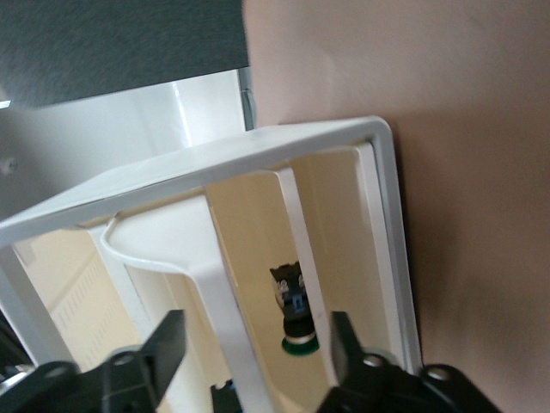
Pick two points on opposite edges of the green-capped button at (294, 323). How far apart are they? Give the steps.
Actual span ≈ 8.3 cm
Edges: (282, 266), (302, 355)
Apparent span = √((302 − 282)² + (355 − 266)²) = 91 px
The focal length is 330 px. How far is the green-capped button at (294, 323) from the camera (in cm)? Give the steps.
Distance from the camera = focal length × actual span ÷ apparent span = 330 × 8.3 ÷ 91 = 30.1 cm
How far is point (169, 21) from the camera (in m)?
2.318
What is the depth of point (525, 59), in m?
0.152
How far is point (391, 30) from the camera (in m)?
0.233
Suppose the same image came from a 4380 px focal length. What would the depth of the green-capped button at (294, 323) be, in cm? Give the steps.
Distance from the camera = focal length × actual span ÷ apparent span = 4380 × 8.3 ÷ 91 = 399.5 cm
